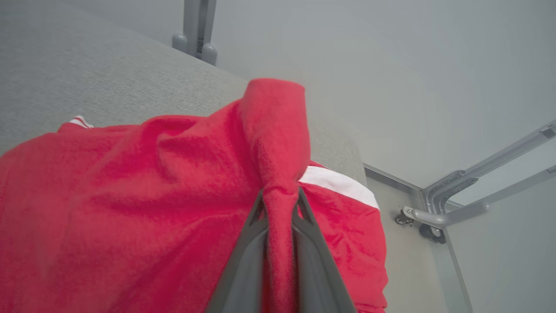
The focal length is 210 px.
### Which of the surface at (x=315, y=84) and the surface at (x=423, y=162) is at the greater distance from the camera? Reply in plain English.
It's the surface at (x=423, y=162).

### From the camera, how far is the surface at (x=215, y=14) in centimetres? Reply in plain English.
Maybe 48.9 centimeters.

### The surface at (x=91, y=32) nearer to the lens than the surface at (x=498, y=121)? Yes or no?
yes

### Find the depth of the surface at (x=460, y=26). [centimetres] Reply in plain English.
Somewhere near 41.8 centimeters.

